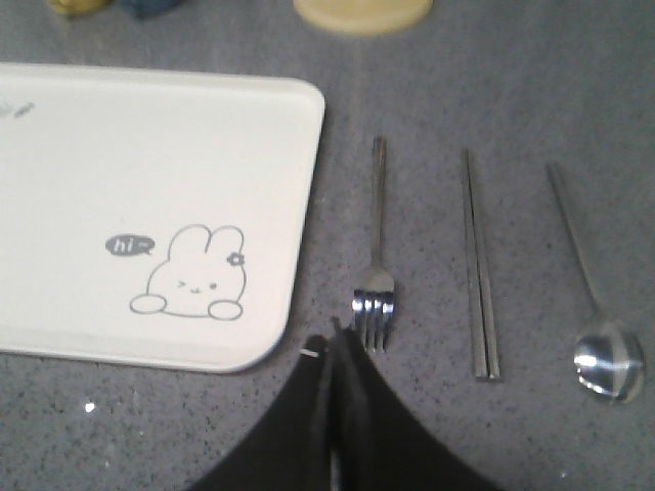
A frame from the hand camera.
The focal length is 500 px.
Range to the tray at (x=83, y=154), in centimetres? That's 38.6 centimetres.
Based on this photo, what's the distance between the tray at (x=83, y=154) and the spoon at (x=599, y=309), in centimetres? About 37.1 centimetres, straight-line.
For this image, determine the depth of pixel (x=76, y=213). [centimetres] 35.0 centimetres from the camera.
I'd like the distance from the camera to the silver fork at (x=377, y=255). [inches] Roughly 12.8 inches.
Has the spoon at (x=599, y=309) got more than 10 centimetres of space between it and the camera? Yes
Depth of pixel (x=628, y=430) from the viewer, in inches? Looks like 10.1 inches.
